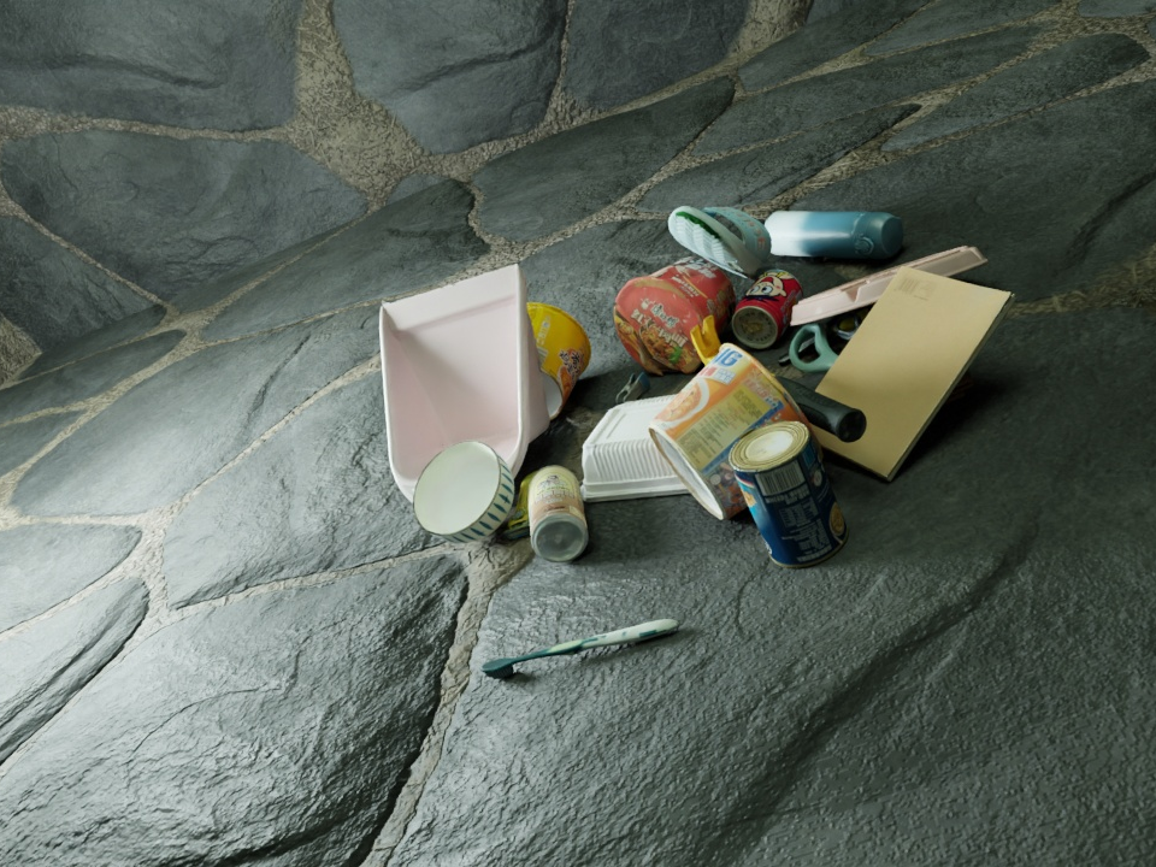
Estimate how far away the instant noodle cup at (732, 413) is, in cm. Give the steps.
Edges: (778, 380), (681, 481)
True size across the line of sight ≈ 13.5 cm
Size in the image = √((778 − 681)² + (481 − 380)²) = 140 px
Focal length ≈ 1100 px
Distance = focal length × true size / size in the image = 1100 × 13.5 / 140 = 106.1 cm
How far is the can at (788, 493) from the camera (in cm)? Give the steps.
Edges: (764, 425), (817, 564)
True size across the line of sight ≈ 13.1 cm
Size in the image = √((817 − 764)² + (564 − 425)²) = 149 px
Distance = focal length × true size / size in the image = 1100 × 13.1 / 149 = 96.7 cm
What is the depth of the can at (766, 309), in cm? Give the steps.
Edges: (787, 271), (743, 346)
True size across the line of sight ≈ 10.8 cm
Size in the image = √((787 − 743)² + (346 − 271)²) = 87 px
Distance = focal length × true size / size in the image = 1100 × 10.8 / 87 = 136.6 cm
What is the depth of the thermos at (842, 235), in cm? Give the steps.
Edges: (768, 233), (903, 235)
True size across the line of sight ≈ 18.4 cm
Size in the image = √((903 − 768)² + (235 − 233)²) = 135 px
Distance = focal length × true size / size in the image = 1100 × 18.4 / 135 = 149.9 cm
